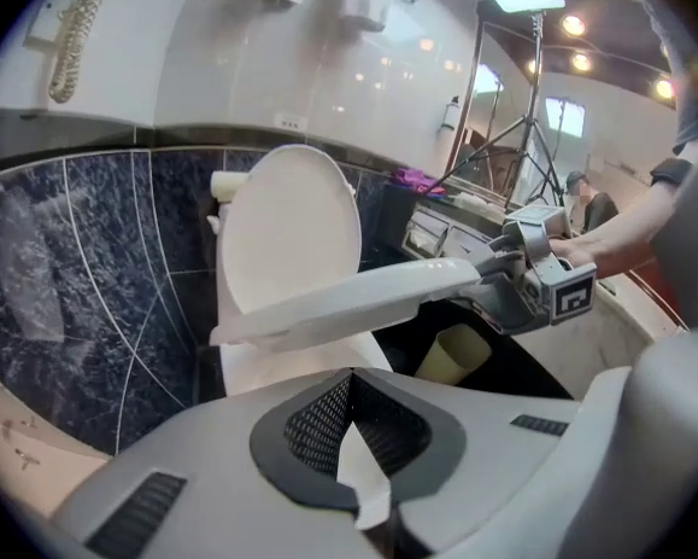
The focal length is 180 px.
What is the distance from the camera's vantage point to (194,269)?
0.54 m

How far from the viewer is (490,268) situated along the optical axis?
0.18 m

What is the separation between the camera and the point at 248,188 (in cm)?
33.1

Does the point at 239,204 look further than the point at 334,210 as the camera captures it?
No

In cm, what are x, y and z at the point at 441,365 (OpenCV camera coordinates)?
(36.9, 34.3, 64.4)

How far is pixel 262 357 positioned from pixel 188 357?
51.1cm

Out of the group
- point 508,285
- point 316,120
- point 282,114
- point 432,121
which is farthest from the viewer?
point 432,121

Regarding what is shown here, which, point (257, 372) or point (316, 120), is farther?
point (316, 120)

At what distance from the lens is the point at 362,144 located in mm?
560

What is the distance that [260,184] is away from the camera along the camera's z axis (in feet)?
1.12

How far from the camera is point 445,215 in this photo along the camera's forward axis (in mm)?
495

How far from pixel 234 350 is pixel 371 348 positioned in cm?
35.5

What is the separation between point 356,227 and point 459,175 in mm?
762

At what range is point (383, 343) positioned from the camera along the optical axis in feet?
3.32

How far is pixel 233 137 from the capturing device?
1.256 feet

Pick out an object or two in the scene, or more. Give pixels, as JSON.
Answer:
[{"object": "seat", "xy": [340, 302]}]

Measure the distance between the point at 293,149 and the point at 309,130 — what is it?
21.3 cm

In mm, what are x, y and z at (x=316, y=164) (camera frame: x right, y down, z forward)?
(-77, -269, 382)
